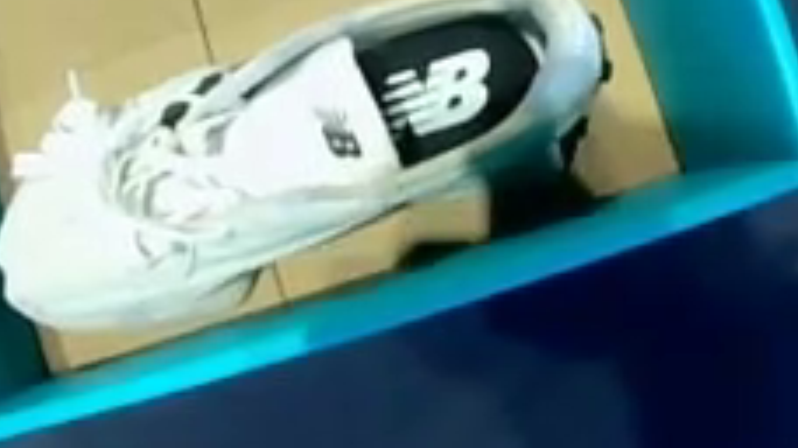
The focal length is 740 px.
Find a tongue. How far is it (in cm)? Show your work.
Pixel: (313, 131)
Opposite edges: (276, 78), (321, 188)
Size in pixels = √((321 − 276)² + (188 − 78)²) = 119 px
Physical size ≈ 4.5 cm
Depth = focal length × physical size / size in pixels = 740 × 4.5 / 119 = 28.0 cm
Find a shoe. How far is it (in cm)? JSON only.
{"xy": [148, 208], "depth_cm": 27.4}
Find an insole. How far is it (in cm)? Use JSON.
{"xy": [453, 78], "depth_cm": 31.3}
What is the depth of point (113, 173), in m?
0.267
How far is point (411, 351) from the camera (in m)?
0.366
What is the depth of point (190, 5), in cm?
35.9
